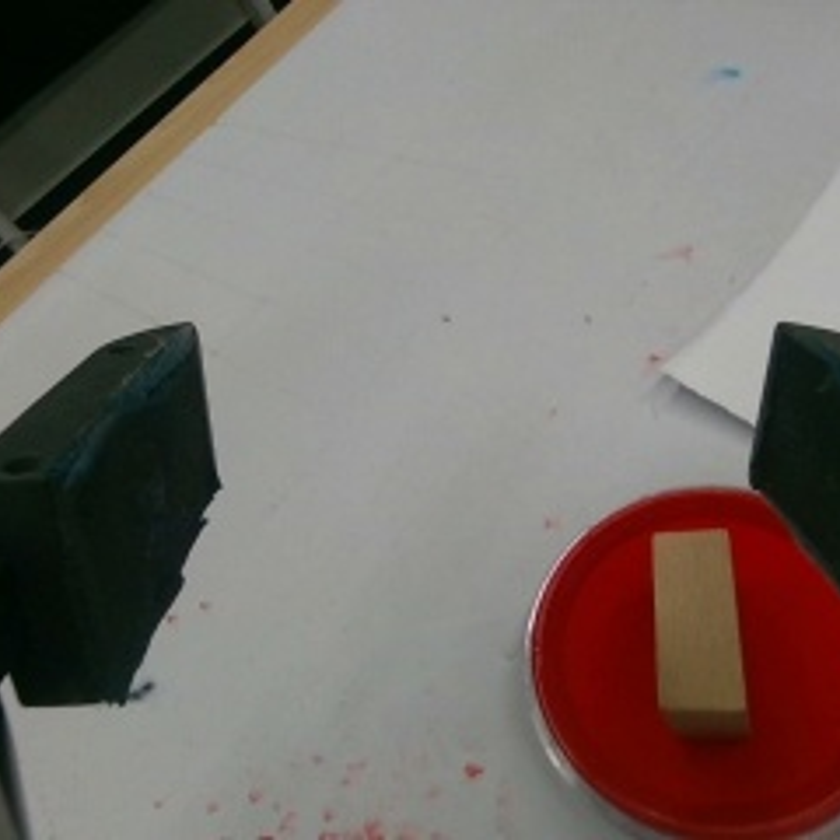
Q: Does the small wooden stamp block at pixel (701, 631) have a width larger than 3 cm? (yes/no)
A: No.
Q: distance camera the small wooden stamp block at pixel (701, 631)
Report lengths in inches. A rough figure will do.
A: 5 in.
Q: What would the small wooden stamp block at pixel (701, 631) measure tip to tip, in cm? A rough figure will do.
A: 4 cm.
